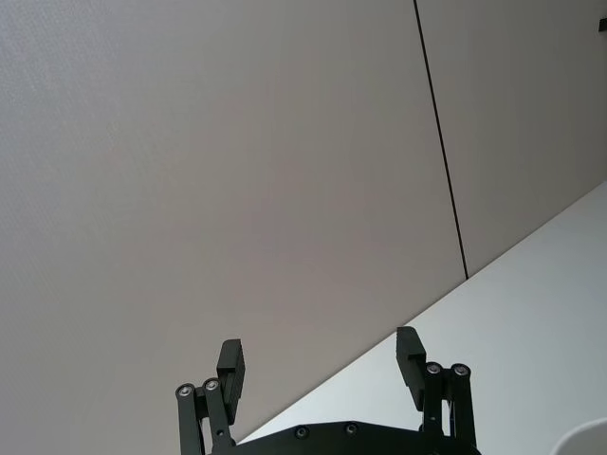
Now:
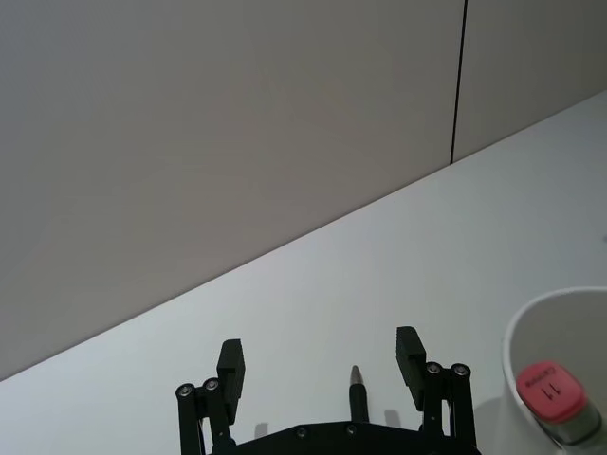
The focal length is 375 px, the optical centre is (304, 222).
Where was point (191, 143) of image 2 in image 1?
[223, 302]
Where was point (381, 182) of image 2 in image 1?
[403, 307]
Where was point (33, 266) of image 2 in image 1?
[83, 440]
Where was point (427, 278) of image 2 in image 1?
hidden
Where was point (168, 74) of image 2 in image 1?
[201, 248]
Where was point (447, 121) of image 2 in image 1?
[453, 241]
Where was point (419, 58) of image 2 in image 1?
[413, 195]
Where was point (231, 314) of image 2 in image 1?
out of view
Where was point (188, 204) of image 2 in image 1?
hidden
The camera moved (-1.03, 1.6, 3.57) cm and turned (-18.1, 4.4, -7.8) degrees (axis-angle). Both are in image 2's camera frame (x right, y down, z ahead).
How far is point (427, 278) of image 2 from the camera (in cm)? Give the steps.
Match in image 1: hidden, so can't triangulate
Estimated depth ≈ 33.1 cm
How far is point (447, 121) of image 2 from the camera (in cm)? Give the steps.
Match in image 1: (453, 241)
Lens distortion: small
Without the rotation = (453, 241) rotated by (18.1, -4.4, 7.8) degrees = (428, 140)
Parallax in x = 428 − 447 = -19 px
Pixels from centre = 428 − 304 = 124 px
Depth = (focal length × move right − pixels from centre × move ahead) ÷ parallax = (375 × (-1.03) − 124 × 3.57) ÷ (-19) = (-386.25 − 442.68) ÷ (-19) = -828.93 ÷ (-19) = 43.6 cm
